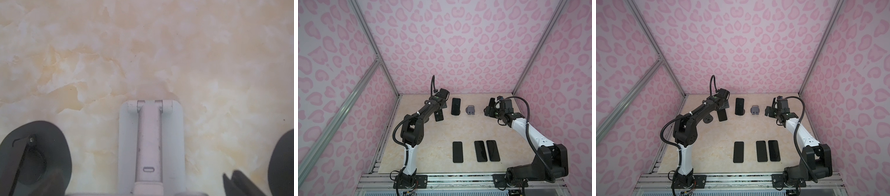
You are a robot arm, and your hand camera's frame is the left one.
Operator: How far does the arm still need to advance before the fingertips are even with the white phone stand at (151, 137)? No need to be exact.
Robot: ~7 cm
